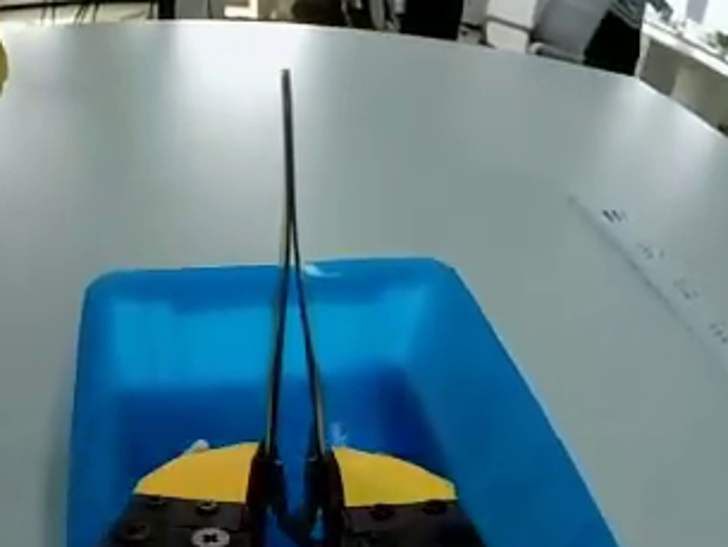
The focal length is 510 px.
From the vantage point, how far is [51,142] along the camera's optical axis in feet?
0.949

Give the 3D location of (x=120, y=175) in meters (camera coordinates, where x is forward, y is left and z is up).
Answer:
(0.274, 0.146, 0.057)

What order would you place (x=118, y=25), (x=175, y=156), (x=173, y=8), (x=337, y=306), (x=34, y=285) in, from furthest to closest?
(x=173, y=8), (x=118, y=25), (x=175, y=156), (x=34, y=285), (x=337, y=306)

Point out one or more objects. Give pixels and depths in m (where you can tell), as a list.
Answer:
- container (158, 357): 0.157 m
- tweezers (292, 266)

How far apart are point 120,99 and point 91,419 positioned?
13.23 inches

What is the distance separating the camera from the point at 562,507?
0.119 m

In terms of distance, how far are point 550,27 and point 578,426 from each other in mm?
2506

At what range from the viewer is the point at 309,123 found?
0.378 m

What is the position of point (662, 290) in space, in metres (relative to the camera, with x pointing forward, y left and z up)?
(0.290, -0.196, -0.015)

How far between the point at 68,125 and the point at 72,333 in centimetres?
20.9

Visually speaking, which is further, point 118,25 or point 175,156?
point 118,25

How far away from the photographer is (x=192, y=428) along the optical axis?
16.2cm

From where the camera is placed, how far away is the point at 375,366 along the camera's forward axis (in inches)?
7.64

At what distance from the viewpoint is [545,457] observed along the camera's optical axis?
12.8cm

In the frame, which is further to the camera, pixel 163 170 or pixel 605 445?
pixel 163 170

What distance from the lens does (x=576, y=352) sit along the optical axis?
0.233m

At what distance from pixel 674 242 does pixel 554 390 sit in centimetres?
22.0

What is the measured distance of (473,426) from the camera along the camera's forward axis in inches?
6.20
